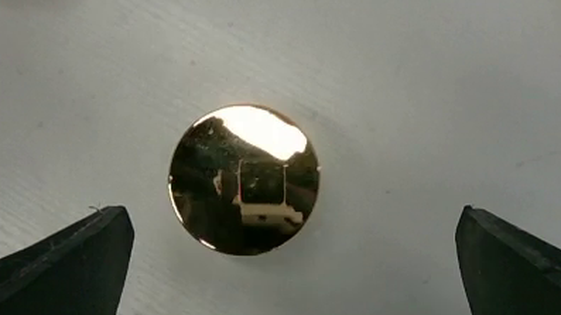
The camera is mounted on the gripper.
Side to side, the width of the gold-lidded round pot is about 5.4 centimetres.
